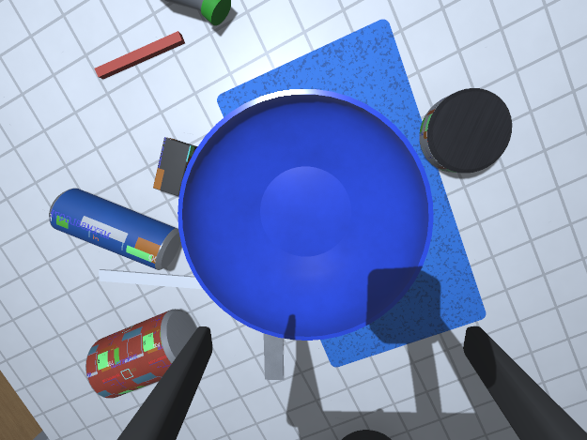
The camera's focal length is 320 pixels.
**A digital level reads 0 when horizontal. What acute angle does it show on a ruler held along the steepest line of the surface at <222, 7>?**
89°.

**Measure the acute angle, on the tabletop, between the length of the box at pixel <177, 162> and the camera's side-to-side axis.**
72°.

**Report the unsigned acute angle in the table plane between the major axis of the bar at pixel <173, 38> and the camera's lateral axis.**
20°.

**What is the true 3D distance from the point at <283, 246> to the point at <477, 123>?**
249 mm.

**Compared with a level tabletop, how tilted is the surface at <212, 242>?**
51°.

